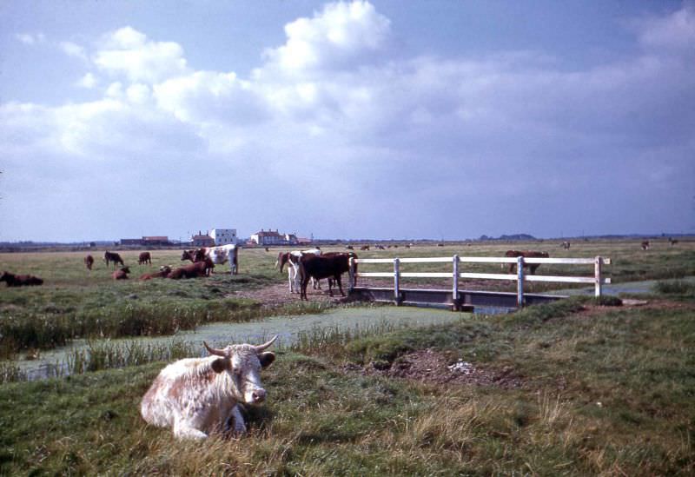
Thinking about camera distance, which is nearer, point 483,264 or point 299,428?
point 299,428

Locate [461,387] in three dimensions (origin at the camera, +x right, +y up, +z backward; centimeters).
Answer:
(171, -223, -837)

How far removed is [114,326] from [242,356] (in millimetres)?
8938

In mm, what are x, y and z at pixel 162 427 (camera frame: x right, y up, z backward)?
(-1995, -2037, -6023)

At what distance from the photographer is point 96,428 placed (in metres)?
5.98

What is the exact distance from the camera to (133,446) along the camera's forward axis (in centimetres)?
544

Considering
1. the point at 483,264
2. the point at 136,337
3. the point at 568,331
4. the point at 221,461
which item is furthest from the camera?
the point at 483,264

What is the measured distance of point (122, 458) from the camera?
16.9 feet

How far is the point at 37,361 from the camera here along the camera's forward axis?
407 inches

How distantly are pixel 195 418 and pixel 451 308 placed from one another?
1286cm

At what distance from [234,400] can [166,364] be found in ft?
9.45

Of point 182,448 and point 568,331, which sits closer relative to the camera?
point 182,448

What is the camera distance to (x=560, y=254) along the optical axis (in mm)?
53188

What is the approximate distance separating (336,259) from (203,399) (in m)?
17.2

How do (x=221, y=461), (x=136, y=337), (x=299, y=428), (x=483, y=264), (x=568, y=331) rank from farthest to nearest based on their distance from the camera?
(x=483, y=264), (x=136, y=337), (x=568, y=331), (x=299, y=428), (x=221, y=461)

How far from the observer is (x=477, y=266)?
36.6 metres

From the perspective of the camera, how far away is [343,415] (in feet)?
21.4

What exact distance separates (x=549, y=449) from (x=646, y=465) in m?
0.95

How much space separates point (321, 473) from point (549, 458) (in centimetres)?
243

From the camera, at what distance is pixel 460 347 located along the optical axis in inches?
410

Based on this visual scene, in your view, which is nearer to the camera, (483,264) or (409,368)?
(409,368)

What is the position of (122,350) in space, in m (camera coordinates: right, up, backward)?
(-4.11, -2.05, -10.25)

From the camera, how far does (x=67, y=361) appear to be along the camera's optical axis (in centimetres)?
967
